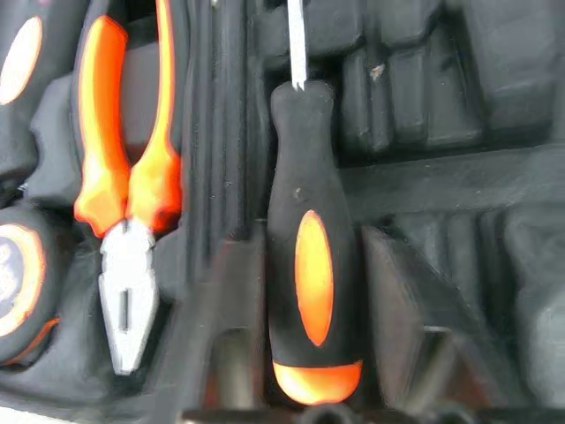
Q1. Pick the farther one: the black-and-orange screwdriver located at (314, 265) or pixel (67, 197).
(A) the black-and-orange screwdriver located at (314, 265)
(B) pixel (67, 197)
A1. B

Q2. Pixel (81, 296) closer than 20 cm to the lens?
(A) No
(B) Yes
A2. B

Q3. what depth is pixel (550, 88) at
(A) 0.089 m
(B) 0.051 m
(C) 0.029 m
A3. A

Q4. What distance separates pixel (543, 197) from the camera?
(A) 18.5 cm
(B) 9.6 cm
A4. B

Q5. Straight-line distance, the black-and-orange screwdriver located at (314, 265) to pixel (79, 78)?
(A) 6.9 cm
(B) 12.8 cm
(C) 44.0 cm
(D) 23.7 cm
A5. B

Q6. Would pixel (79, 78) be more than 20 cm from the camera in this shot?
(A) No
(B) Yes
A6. A

